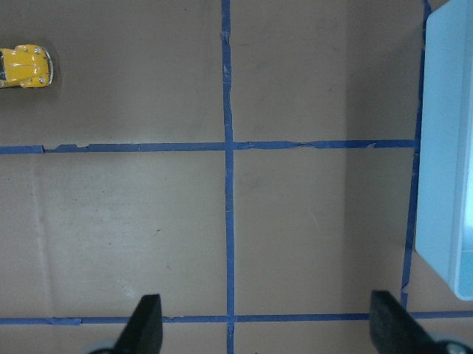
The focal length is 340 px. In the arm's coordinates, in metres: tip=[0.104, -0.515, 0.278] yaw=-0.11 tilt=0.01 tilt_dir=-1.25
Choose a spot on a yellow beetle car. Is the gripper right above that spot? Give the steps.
Yellow beetle car: at (25, 64)
Where the gripper would land: (246, 194)
Gap right in the image: about -0.244 m
Gap up in the image: about 0.160 m
Image right, in the arm's axes = (cos(yaw), sin(yaw)) = (cos(-0.11), sin(-0.11)) = (0.994, -0.110)
Image up, in the arm's axes = (-sin(yaw), cos(yaw)) = (0.110, 0.994)
Move = gap right * image right + gap up * image up = -0.244 * (0.994, -0.110) + 0.160 * (0.110, 0.994) = (-0.225, 0.186) m
New position = tip + move = (0.104, -0.515) + (-0.225, 0.186) = (-0.121, -0.329) m
Distance to move = sqrt((-0.225)^2 + 0.186^2) = 0.292 m
Lined up (within 0.02 m)? 0.292 >= 0.02, so no
